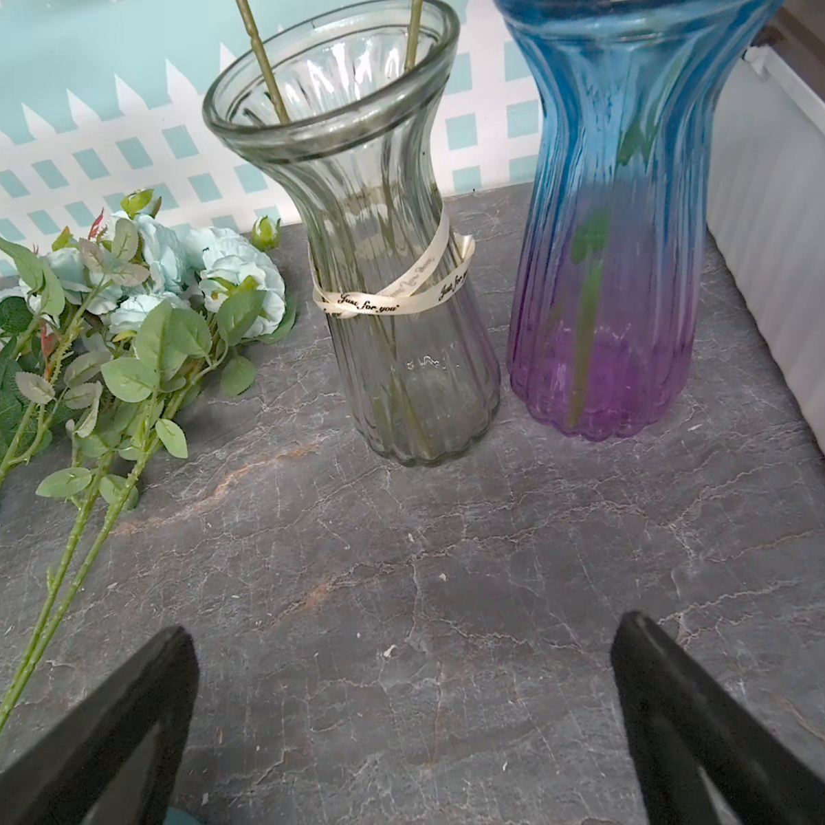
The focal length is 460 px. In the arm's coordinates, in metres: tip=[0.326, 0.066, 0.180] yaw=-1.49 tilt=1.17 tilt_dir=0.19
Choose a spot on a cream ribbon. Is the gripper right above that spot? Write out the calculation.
Cream ribbon: pixel (390, 302)
Where the gripper would land: (481, 748)
Offset right in the picture: about -0.012 m
Offset up in the picture: about 0.147 m
Picture right, in the arm's axes = (cos(yaw), sin(yaw)) = (cos(-1.49), sin(-1.49)) = (0.081, -0.997)
Picture up, in the arm's axes = (-sin(yaw), cos(yaw)) = (0.997, 0.081)
Move = offset right * picture right + offset up * picture up = -0.012 * (0.081, -0.997) + 0.147 * (0.997, 0.081) = (0.146, 0.024) m
Target = tip + move = (0.326, 0.066) + (0.146, 0.024) = (0.472, 0.090) m
Length of the move = sqrt(0.146^2 + 0.024^2) = 0.148 m
Lined up (within 0.02 m)? 0.148 >= 0.02, so no
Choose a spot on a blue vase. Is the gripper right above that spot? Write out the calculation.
Blue vase: pixel (633, 64)
Where the gripper would land: (481, 748)
Offset right in the picture: about 0.084 m
Offset up in the picture: about 0.148 m
Picture right, in the arm's axes = (cos(yaw), sin(yaw)) = (cos(-1.49), sin(-1.49)) = (0.081, -0.997)
Picture up, in the arm's axes = (-sin(yaw), cos(yaw)) = (0.997, 0.081)
Move = offset right * picture right + offset up * picture up = 0.084 * (0.081, -0.997) + 0.148 * (0.997, 0.081) = (0.154, -0.072) m
Target = tip + move = (0.326, 0.066) + (0.154, -0.072) = (0.480, -0.006) m
Length of the move = sqrt(0.154^2 + (-0.072)^2) = 0.170 m
Lined up (within 0.02 m)? 0.170 >= 0.02, so no
